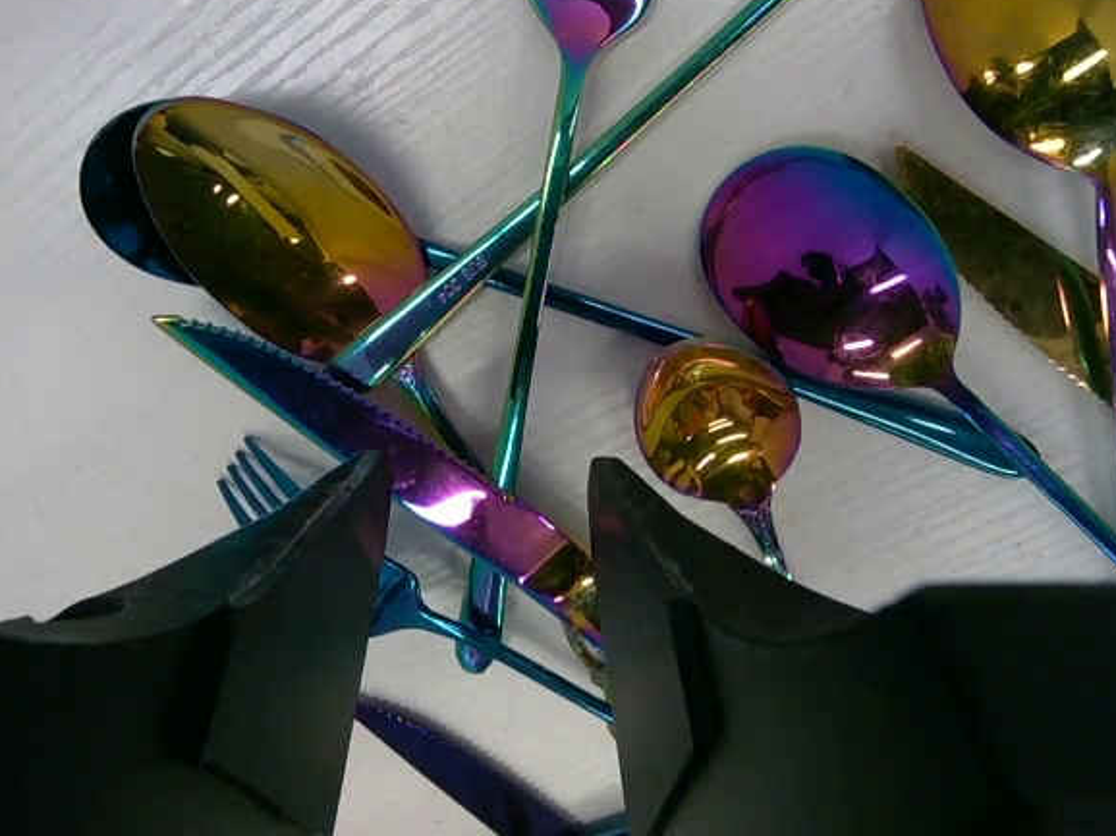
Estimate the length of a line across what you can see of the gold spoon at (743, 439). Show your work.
Real span ≈ 3.1 cm
Edge pixels: (698, 496), (788, 385)
Span in the image = √((788 - 698)² + (496 - 385)²) = 143 px
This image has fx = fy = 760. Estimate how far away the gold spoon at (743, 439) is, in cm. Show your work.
Distance = focal length · real span / span in the image = 760 · 3.1 / 143 = 16.5 cm
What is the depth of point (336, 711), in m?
0.110
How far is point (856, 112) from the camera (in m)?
0.146
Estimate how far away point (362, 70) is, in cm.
14.9
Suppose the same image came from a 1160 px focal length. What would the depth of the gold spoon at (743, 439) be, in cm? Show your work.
Distance = focal length · real span / span in the image = 1160 · 3.1 / 143 = 25.1 cm
